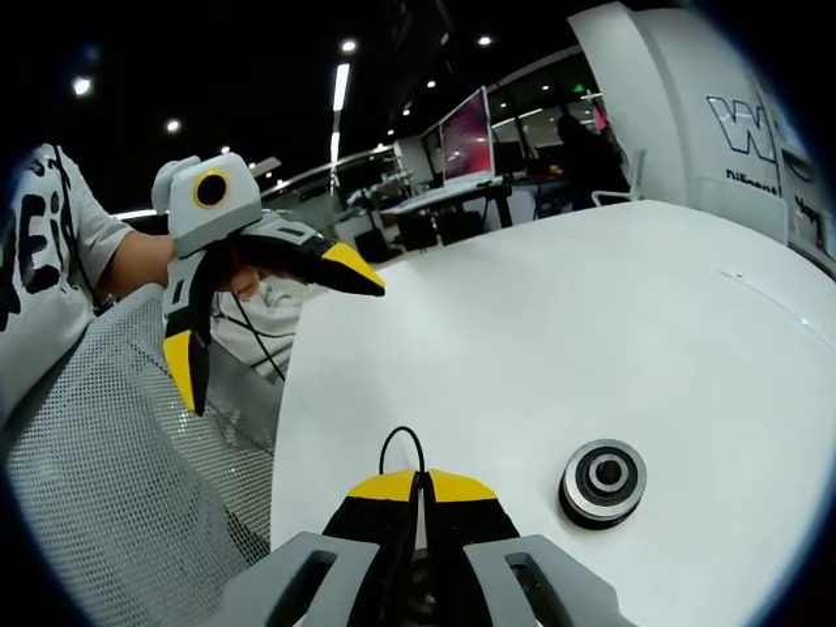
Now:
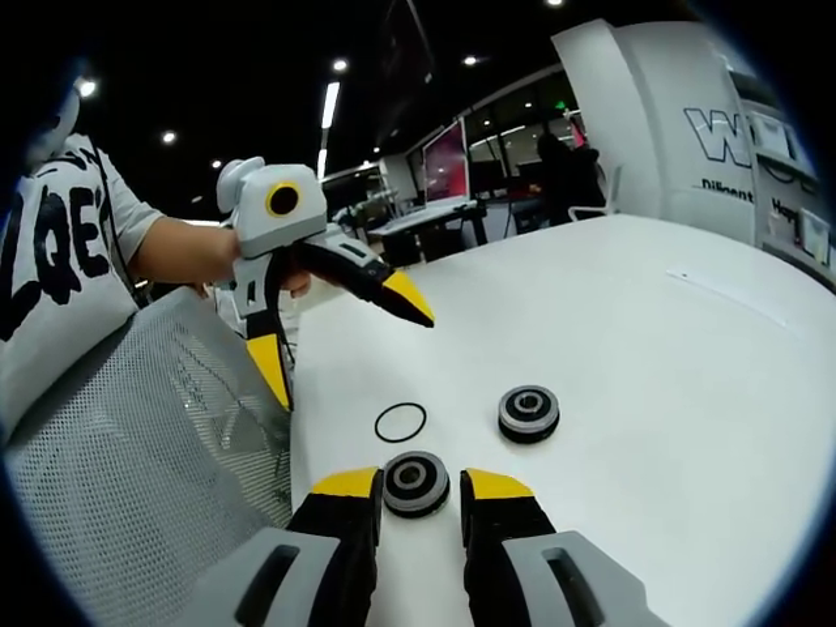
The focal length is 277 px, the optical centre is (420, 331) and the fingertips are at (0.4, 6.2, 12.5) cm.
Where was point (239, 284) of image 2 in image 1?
[170, 284]
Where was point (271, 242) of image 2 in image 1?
[203, 237]
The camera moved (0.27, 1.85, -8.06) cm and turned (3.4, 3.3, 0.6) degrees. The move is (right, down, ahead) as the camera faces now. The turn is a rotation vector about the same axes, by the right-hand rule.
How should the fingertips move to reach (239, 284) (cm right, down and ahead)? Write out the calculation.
In image 1: (170, 284)
Lens distortion: too large to triangulate
Depth ≈ 17.3 cm
Right of the camera ≈ -13.5 cm
Down from the camera ≈ -3.6 cm
Offset = (right, down, depth) - fingertips = (-13.5, -3.6, 17.3) - (0.4, 6.2, 12.5) = (-13.9, -9.8, 4.8) cm
Between the fingers? no
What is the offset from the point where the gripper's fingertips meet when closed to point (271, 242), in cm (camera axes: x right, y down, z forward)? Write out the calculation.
In image 1: (203, 237)
Lens distortion: too large to triangulate
Depth ≈ 18.7 cm
Right of the camera ≈ -11.8 cm
Down from the camera ≈ -7.0 cm
Offset = (right, down, depth) - fingertips = (-11.8, -7.0, 18.7) - (0.4, 6.2, 12.5) = (-12.2, -13.2, 6.2) cm
Between the fingers? no
